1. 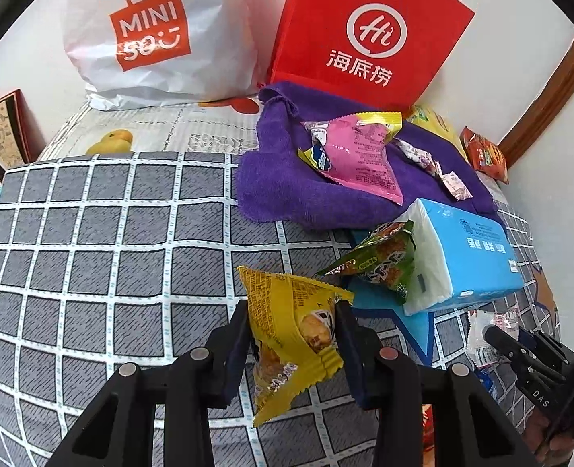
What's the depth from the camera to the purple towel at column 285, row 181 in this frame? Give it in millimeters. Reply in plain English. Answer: The camera is separated from the purple towel at column 285, row 181 by 177 millimetres.
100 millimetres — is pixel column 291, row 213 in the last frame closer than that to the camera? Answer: No.
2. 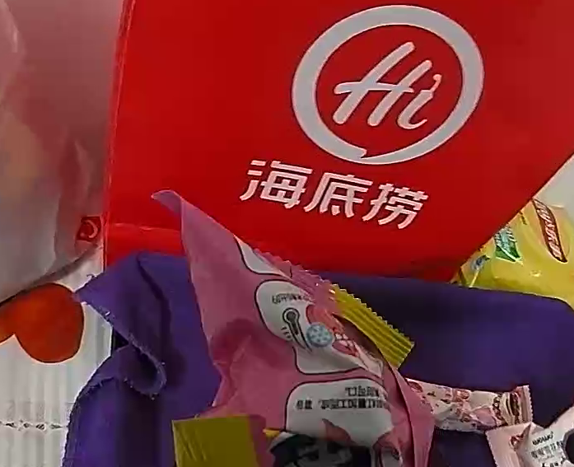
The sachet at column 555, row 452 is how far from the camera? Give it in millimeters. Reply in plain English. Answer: Seen from the camera, the sachet at column 555, row 452 lies at a depth of 206 millimetres.
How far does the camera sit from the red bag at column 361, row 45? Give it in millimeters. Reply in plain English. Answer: The red bag at column 361, row 45 lies at roughly 192 millimetres from the camera.
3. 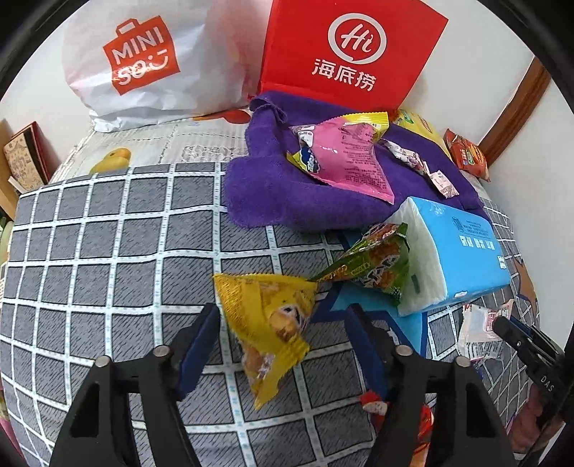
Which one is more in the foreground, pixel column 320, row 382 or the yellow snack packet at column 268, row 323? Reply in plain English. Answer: Of pixel column 320, row 382 and the yellow snack packet at column 268, row 323, the lower depth value goes to the yellow snack packet at column 268, row 323.
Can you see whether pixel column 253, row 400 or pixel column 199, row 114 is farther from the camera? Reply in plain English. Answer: Between pixel column 253, row 400 and pixel column 199, row 114, the object deeper in the scene is pixel column 199, row 114.
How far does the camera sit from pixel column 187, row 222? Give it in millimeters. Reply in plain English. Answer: The z-distance from the camera to pixel column 187, row 222 is 157 millimetres.
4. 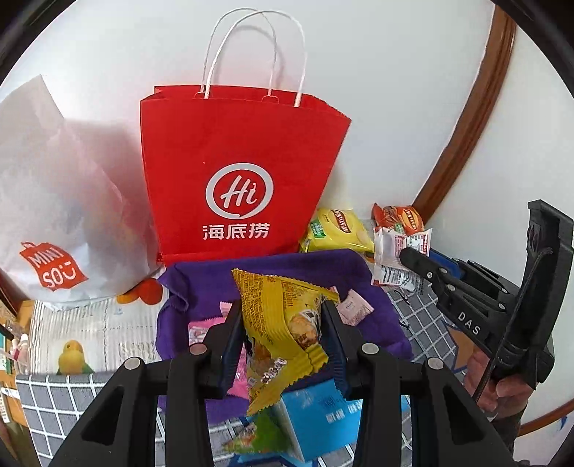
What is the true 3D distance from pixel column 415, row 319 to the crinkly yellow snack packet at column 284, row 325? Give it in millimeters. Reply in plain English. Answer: A string stretched from pixel column 415, row 319 to the crinkly yellow snack packet at column 284, row 325 would measure 397 millimetres.
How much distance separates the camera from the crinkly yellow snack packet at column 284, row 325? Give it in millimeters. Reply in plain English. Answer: From the lens, the crinkly yellow snack packet at column 284, row 325 is about 88 millimetres away.
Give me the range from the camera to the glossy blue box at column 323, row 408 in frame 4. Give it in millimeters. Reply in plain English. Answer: The depth at the glossy blue box at column 323, row 408 in frame 4 is 183 millimetres.
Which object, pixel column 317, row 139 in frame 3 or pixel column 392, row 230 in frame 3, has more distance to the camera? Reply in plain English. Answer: Of the two, pixel column 317, row 139 in frame 3 and pixel column 392, row 230 in frame 3, the farther is pixel column 317, row 139 in frame 3.
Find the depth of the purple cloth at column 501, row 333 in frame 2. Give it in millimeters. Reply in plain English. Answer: The depth at the purple cloth at column 501, row 333 in frame 2 is 333 millimetres.
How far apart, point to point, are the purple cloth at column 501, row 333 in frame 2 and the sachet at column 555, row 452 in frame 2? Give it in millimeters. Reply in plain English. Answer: The actual distance between the purple cloth at column 501, row 333 in frame 2 and the sachet at column 555, row 452 in frame 2 is close to 133 millimetres.
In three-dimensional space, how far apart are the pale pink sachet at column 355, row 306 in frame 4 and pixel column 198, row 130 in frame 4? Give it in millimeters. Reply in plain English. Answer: The 3D distance between the pale pink sachet at column 355, row 306 in frame 4 and pixel column 198, row 130 in frame 4 comes to 330 millimetres.
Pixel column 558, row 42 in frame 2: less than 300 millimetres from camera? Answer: Yes.
